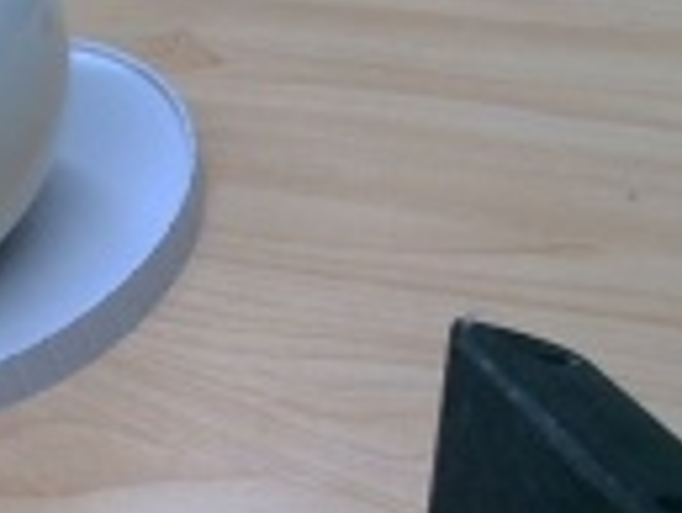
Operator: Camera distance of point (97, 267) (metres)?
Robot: 0.297
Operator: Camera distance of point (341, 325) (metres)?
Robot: 0.295
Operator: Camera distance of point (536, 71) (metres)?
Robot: 0.372
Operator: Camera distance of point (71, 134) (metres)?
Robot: 0.343
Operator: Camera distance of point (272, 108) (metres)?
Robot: 0.368
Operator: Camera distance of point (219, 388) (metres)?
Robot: 0.282
